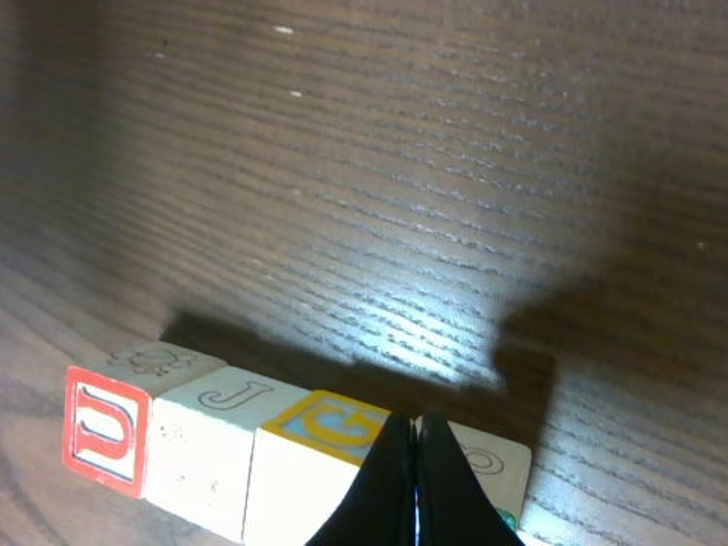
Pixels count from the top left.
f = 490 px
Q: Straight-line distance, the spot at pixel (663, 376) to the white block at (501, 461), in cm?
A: I get 4.2 cm.
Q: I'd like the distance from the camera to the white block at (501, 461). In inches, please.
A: About 4.5 in from the camera.
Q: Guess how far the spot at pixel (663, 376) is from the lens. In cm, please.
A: It's 10.4 cm away.
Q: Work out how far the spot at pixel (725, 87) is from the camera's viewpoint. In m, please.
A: The spot at pixel (725, 87) sits about 0.095 m away.
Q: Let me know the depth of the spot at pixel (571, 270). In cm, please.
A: About 11.0 cm.
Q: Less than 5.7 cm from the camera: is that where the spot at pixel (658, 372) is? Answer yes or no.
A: no
